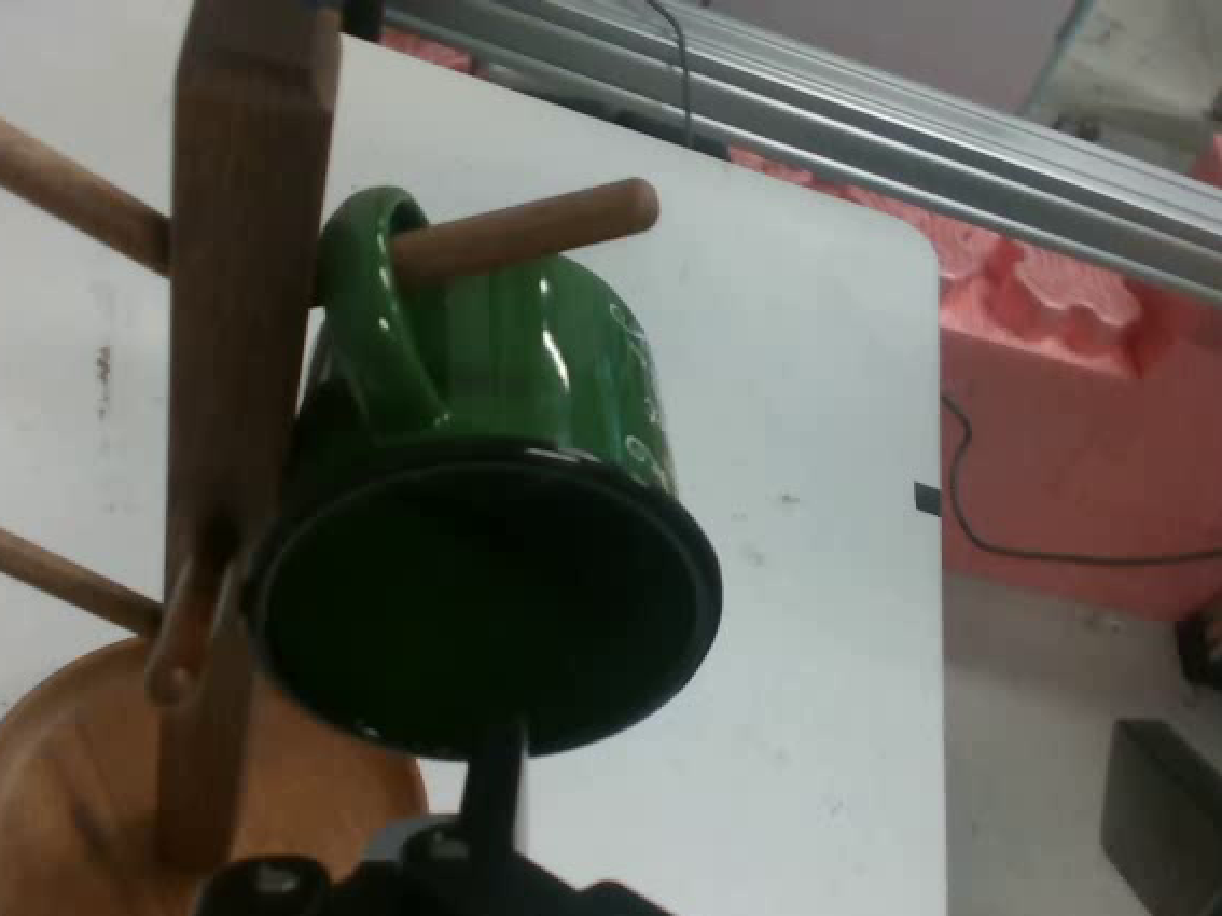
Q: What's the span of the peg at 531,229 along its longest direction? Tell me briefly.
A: It measures roughly 4.5 centimeters.
